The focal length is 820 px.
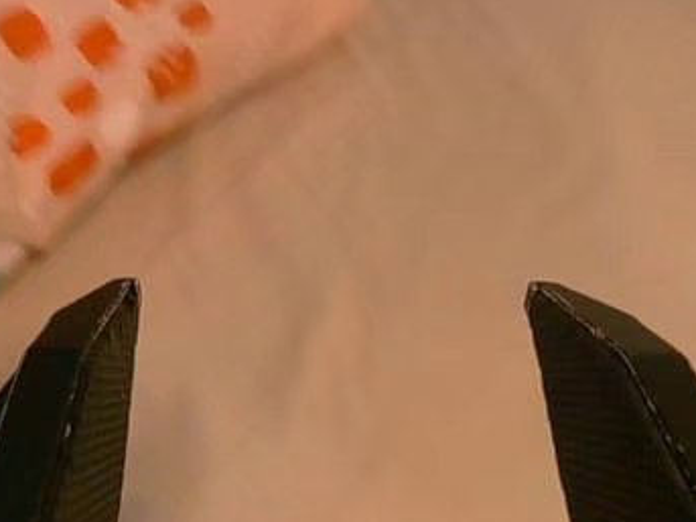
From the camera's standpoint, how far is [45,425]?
0.079m

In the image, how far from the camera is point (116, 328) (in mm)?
98

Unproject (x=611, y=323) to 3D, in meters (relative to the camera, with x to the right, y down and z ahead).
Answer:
(0.030, 0.007, 0.100)

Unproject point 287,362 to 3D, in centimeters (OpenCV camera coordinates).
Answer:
(-3.6, 5.8, 48.2)

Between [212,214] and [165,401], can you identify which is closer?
[165,401]

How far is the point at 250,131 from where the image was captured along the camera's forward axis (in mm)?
599

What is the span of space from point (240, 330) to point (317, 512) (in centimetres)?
11.5

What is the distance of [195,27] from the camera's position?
51.8 cm

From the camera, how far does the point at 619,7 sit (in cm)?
82.7

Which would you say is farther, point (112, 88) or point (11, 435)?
point (112, 88)

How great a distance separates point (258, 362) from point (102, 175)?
14.2 centimetres

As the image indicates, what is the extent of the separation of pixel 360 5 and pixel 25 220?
1.240 ft

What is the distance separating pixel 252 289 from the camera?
51.0 centimetres

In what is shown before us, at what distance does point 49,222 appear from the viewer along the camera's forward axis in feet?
1.476

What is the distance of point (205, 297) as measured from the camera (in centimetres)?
49.9

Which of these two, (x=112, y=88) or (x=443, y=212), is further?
(x=443, y=212)

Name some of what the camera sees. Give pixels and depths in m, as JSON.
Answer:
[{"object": "beige bed sheet", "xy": [471, 191], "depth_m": 0.604}]
